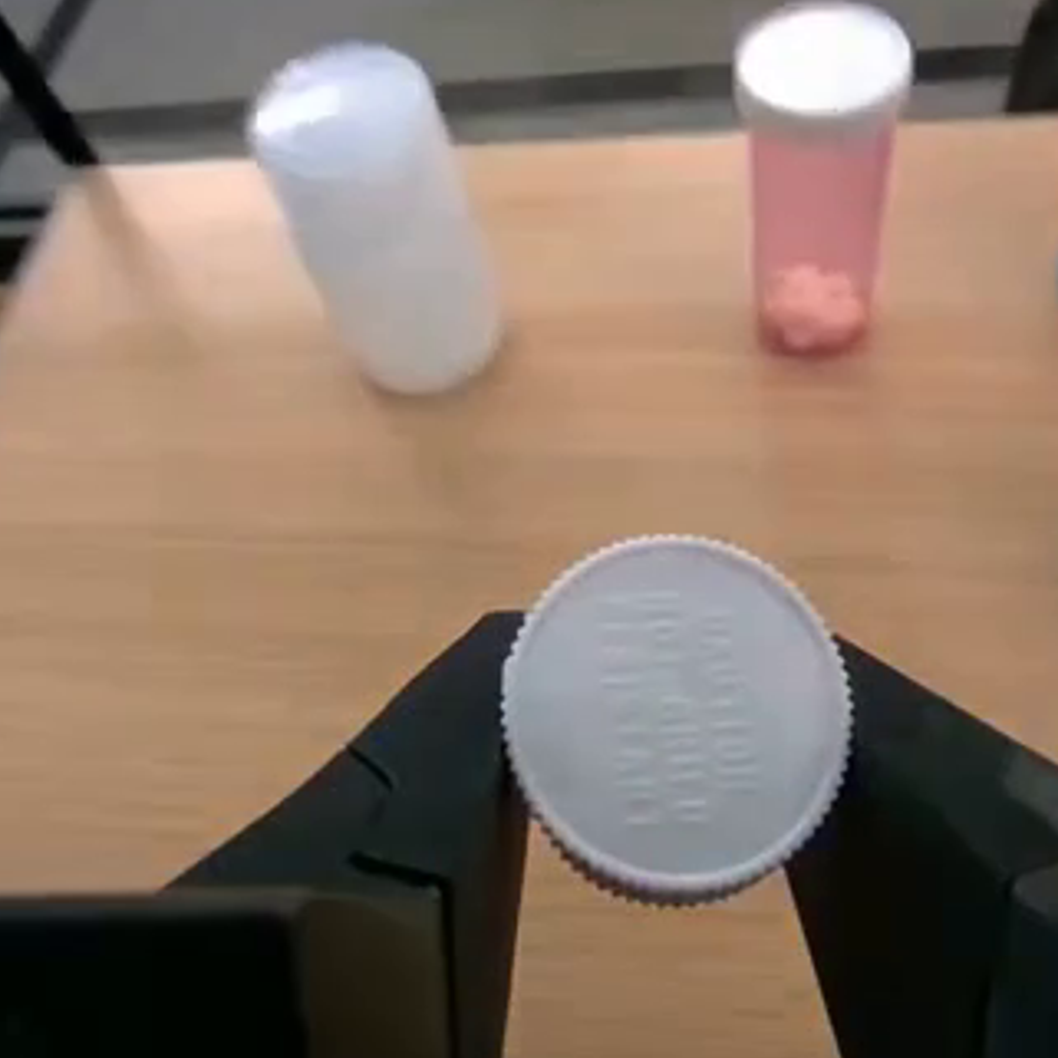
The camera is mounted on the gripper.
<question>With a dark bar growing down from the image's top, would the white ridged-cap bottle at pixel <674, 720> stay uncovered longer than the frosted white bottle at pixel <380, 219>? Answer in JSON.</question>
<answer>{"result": "yes"}</answer>
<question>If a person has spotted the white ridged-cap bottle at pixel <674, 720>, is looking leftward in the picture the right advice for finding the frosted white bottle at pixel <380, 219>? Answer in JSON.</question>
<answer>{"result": "yes"}</answer>
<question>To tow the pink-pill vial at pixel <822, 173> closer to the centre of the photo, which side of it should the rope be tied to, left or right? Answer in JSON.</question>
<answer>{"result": "left"}</answer>
